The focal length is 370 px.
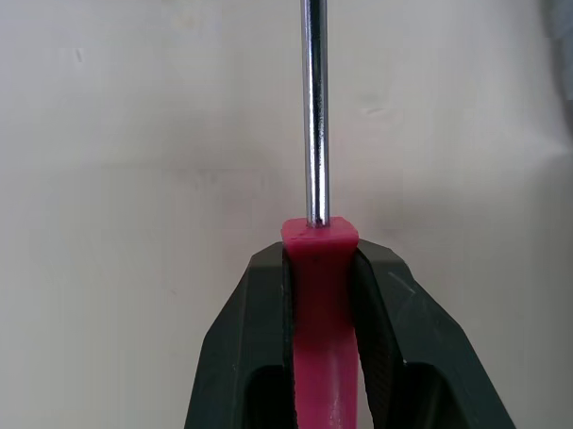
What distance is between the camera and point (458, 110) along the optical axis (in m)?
0.143

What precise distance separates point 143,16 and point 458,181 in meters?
0.133

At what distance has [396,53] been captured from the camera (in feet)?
0.468

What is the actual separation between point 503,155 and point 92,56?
6.23 inches

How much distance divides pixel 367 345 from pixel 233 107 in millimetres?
96

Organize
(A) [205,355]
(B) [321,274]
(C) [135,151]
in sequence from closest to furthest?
(A) [205,355] < (B) [321,274] < (C) [135,151]

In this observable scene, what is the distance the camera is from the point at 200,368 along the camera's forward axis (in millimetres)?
61

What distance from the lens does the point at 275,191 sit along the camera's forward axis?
0.134 metres

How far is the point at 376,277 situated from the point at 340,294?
0.052ft

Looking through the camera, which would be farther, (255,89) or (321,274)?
(255,89)

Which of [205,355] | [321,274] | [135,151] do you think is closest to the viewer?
[205,355]

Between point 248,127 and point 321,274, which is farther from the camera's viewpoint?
point 248,127

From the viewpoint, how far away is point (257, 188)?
0.134 metres

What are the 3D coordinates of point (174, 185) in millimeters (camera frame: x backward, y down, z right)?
(-132, -10, -40)

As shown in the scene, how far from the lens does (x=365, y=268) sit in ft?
0.259

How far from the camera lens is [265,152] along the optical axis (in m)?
0.135

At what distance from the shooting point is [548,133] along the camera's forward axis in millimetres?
144

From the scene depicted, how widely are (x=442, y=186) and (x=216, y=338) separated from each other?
107mm

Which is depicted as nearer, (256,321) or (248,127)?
(256,321)

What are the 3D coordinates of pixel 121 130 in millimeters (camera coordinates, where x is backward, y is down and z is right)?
(-132, -30, -59)

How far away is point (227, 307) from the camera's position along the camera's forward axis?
7.1 cm

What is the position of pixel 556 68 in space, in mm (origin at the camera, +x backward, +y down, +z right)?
(-146, -58, 106)

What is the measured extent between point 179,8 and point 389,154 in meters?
0.095
